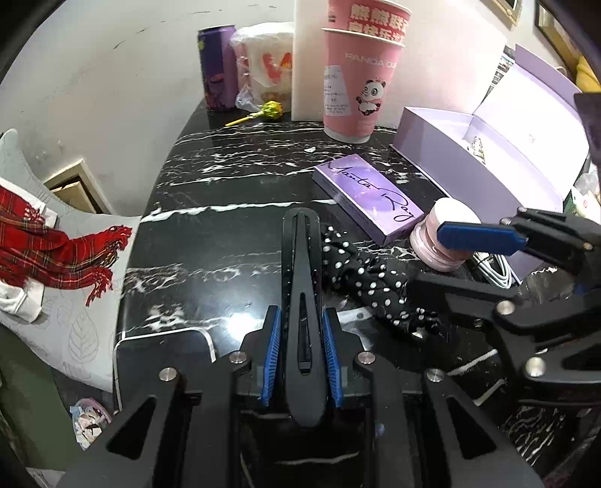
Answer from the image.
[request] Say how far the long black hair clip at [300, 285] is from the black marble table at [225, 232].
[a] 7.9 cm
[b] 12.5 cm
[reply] [a] 7.9 cm
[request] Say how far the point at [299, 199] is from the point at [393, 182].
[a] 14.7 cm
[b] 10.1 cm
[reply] [b] 10.1 cm
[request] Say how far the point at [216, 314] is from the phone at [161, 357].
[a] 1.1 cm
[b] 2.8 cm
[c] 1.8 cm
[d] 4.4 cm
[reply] [d] 4.4 cm
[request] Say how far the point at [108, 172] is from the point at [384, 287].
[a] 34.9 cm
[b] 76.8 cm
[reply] [b] 76.8 cm
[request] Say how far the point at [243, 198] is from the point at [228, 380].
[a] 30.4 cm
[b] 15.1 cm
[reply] [b] 15.1 cm
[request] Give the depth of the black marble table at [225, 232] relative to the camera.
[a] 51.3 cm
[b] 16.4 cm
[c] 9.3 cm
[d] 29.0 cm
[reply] [b] 16.4 cm
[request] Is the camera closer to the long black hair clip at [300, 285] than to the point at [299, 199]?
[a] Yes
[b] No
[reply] [a] Yes
